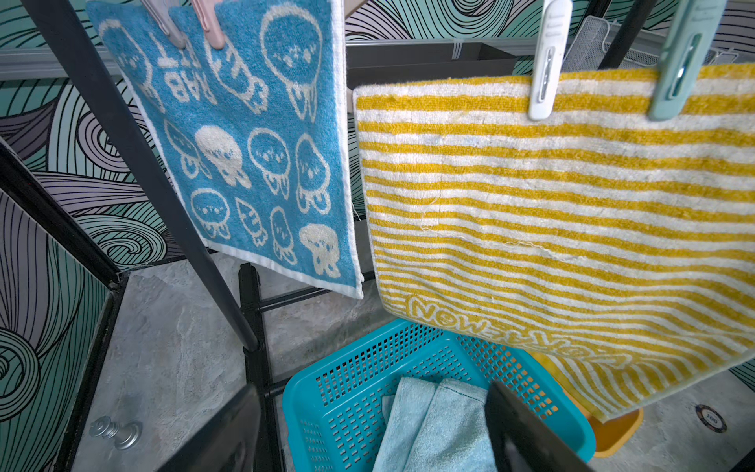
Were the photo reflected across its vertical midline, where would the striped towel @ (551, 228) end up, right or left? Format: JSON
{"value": "left"}

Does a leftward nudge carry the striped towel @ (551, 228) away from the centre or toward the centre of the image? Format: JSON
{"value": "toward the centre"}

